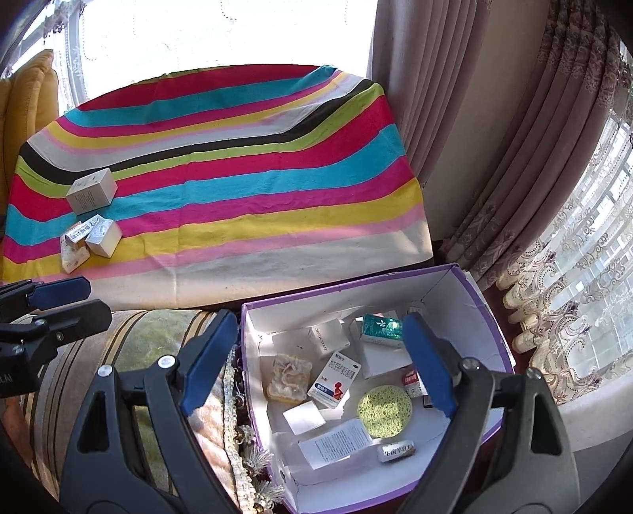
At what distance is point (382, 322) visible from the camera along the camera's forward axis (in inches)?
12.12

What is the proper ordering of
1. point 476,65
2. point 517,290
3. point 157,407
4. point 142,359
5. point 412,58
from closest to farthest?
point 157,407, point 142,359, point 412,58, point 476,65, point 517,290

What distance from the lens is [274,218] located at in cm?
33.4

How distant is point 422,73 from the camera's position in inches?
14.22

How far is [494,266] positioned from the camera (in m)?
0.81

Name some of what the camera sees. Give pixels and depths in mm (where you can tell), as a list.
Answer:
- yellow cushion [24,115]
- striped cloth [237,190]: 364 mm

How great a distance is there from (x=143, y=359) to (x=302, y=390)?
0.644 ft

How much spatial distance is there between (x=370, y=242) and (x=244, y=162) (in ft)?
0.89

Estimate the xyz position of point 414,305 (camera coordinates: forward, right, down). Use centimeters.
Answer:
(38.9, 16.2, 10.2)

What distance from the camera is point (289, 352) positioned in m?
0.32

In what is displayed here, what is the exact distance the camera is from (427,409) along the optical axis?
0.913 ft

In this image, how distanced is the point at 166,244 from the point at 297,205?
0.20 m

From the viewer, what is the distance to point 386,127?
38.0 centimetres

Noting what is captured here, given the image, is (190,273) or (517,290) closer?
(190,273)

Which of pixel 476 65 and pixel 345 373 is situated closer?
pixel 345 373

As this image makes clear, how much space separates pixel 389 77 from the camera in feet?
1.29

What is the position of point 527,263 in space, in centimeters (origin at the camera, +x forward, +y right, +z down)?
(77.1, 89.8, 7.5)

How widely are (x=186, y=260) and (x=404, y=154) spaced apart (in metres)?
0.37
